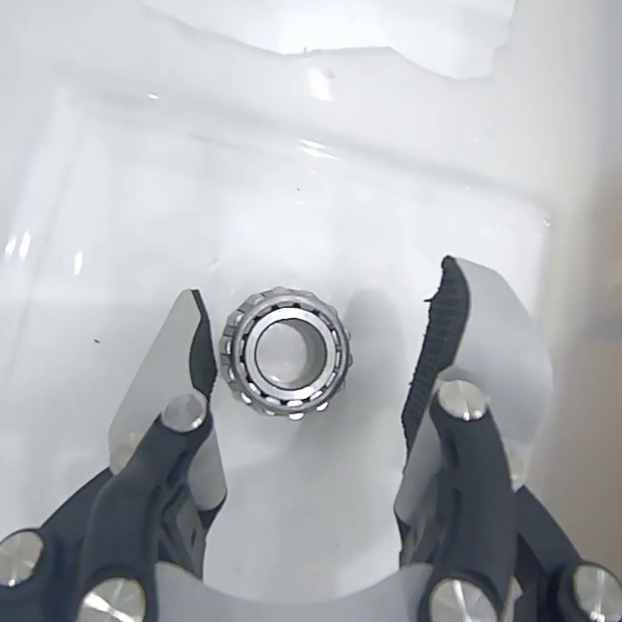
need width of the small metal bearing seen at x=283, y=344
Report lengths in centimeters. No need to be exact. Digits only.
4
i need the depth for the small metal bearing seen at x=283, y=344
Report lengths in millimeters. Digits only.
139
